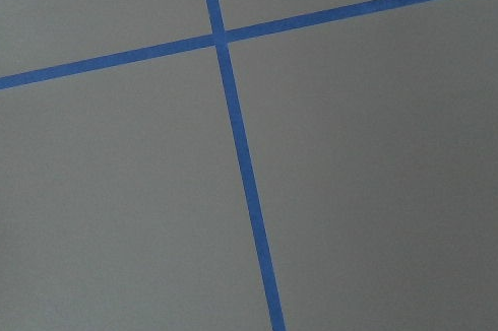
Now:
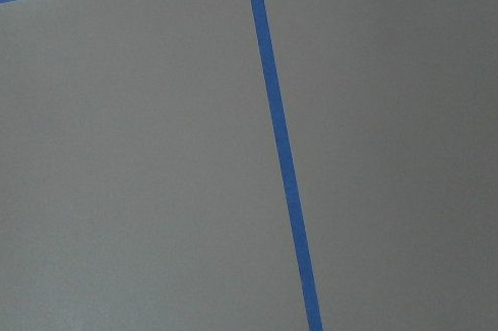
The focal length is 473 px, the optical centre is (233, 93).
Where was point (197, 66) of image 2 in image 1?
[174, 148]
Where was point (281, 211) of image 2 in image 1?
[257, 287]
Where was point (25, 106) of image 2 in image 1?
[11, 189]
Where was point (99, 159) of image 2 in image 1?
[82, 240]
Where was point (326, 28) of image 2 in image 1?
[294, 111]
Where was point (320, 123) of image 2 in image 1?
[292, 201]
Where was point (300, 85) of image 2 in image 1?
[272, 165]
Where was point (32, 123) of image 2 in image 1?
[17, 206]
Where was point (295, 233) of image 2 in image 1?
[271, 308]
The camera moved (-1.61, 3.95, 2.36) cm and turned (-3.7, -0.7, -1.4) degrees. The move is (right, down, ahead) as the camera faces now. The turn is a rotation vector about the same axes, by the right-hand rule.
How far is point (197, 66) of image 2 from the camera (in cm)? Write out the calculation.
Same point in image 1: (174, 148)
Lens distortion: small
Without the rotation = (174, 148) rotated by (3.7, 0.7, 1.4) degrees = (179, 116)
Shift in y = 116 - 66 = 50 px
Pixels from centre = 116 - 93 = 23 px
Depth = (focal length × move down - pixels from centre × move ahead) / shift = (473 × 3.95 - 23 × 2.36) / 50 = (1868.35 - 54.28) / 50 = 1814.07 / 50 = 36.3 cm
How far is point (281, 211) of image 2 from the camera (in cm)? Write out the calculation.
Same point in image 1: (257, 287)
Lens distortion: small
Without the rotation = (257, 287) rotated by (3.7, 0.7, 1.4) degrees = (258, 253)
Shift in y = 253 - 211 = 42 px
Pixels from centre = 253 - 93 = 160 px
Depth = (focal length × move down - pixels from centre × move ahead) / shift = (473 × 3.95 - 160 × 2.36) / 42 = (1868.35 - 377.6) / 42 = 1490.75 / 42 = 35.5 cm
